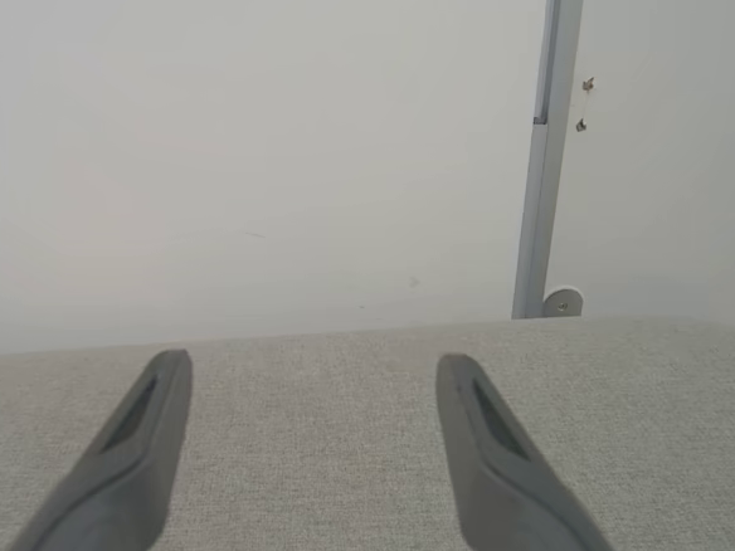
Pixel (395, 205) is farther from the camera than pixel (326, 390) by 18 cm.
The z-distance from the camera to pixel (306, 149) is 53 cm.
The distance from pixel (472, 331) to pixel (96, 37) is 36 cm.
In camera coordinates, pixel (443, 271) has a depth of 60 cm.
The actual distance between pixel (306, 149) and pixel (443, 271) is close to 18 cm.
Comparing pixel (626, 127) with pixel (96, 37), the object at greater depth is pixel (626, 127).
